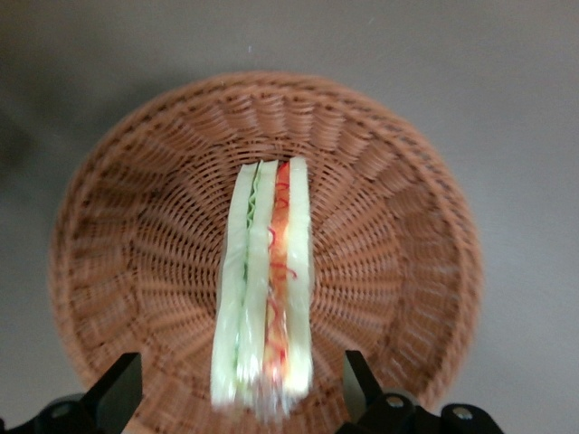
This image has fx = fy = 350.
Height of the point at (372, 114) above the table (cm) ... 4.7
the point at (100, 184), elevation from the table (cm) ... 4.8
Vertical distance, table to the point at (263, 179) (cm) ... 4.8
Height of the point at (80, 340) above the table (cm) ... 5.1
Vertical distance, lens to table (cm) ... 28.4
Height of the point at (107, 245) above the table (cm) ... 3.4
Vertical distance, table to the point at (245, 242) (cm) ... 7.8
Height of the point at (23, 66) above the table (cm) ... 0.0
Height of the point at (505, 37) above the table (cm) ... 0.0
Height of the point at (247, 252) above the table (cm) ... 8.1
